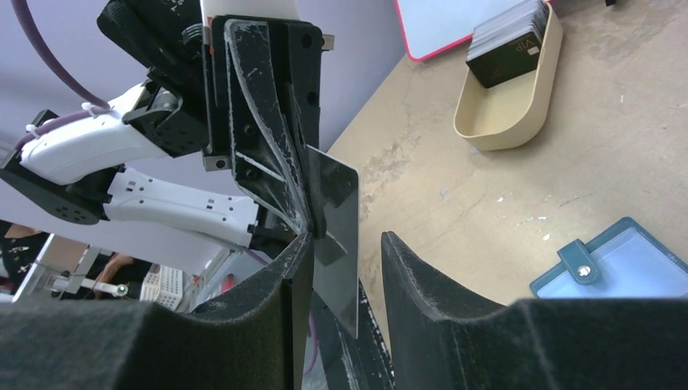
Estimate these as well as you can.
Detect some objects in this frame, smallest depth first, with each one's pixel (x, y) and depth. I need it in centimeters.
- blue badge holder: [625, 260], 28.1 cm
- beige plastic tray: [507, 114], 43.8 cm

